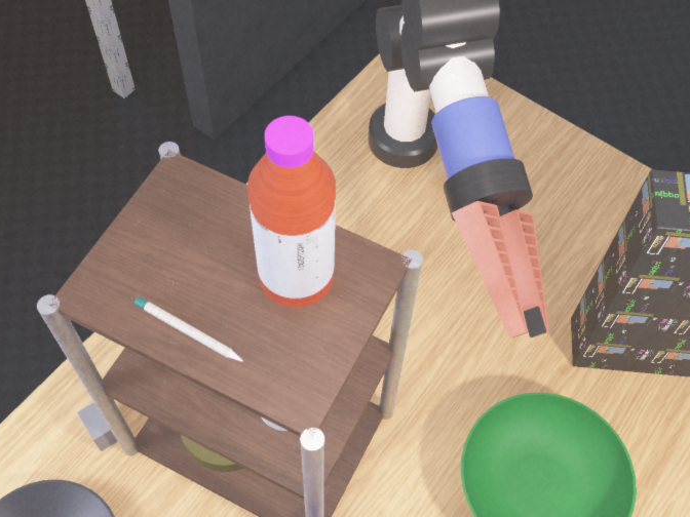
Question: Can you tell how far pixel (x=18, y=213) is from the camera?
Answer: 87.9 inches.

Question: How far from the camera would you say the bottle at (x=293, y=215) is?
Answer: 22.7 inches.

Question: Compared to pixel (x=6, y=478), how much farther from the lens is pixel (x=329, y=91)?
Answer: 58.9 inches.

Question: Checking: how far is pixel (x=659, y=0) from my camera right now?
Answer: 104.8 inches.

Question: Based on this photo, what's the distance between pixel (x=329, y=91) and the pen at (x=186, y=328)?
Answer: 73.3 inches.

